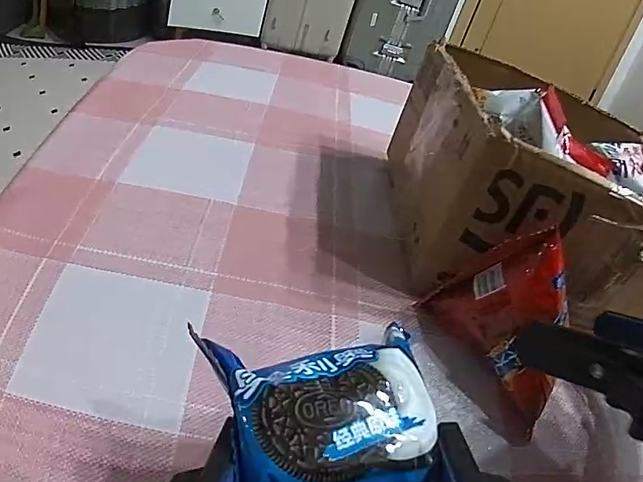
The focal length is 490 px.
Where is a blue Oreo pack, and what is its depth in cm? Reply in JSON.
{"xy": [336, 433], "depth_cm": 10.5}
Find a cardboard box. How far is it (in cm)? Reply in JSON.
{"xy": [466, 186], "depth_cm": 23.0}
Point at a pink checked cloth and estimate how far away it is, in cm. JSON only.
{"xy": [213, 186], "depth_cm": 31.0}
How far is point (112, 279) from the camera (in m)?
0.233
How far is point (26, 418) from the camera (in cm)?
17.0
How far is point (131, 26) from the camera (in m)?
1.589
